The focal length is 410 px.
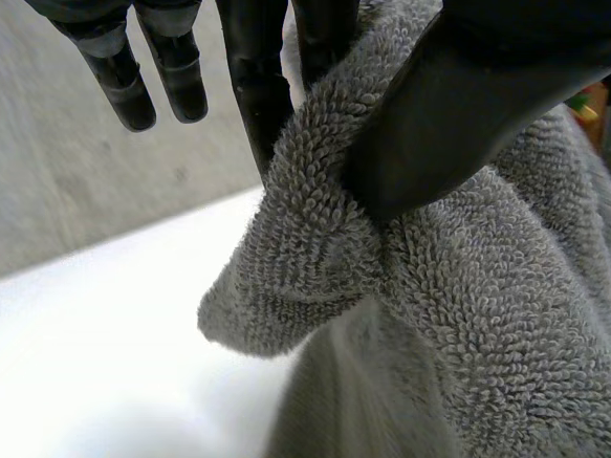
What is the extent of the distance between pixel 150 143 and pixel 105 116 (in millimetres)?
82

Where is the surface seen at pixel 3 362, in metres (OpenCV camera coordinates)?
(-0.294, 0.130, 0.399)

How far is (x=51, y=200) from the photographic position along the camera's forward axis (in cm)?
63.2

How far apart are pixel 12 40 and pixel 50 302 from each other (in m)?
0.36

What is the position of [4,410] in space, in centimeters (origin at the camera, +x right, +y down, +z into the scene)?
(-24.6, 14.8, 33.5)

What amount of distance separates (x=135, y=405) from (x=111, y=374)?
0.05m

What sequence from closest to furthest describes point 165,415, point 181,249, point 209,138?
1. point 165,415
2. point 181,249
3. point 209,138

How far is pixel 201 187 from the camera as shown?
0.80 m

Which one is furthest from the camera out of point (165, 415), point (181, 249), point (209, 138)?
point (209, 138)

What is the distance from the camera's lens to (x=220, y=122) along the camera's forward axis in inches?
31.75

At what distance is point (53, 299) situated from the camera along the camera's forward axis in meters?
0.52

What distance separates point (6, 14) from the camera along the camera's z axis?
1.820 ft

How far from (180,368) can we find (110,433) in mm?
73

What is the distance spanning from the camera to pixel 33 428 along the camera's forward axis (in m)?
0.31

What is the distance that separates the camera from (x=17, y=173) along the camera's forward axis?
595 mm

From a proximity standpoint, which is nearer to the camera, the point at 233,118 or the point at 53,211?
the point at 53,211

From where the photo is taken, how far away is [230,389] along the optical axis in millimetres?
324

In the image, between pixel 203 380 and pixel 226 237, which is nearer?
pixel 203 380

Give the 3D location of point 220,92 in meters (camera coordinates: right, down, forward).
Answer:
(-0.163, -0.261, 0.794)

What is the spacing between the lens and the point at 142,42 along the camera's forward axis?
67.6 cm

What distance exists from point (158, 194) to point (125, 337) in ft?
1.27

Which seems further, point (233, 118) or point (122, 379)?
point (233, 118)

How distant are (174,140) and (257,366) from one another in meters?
0.53
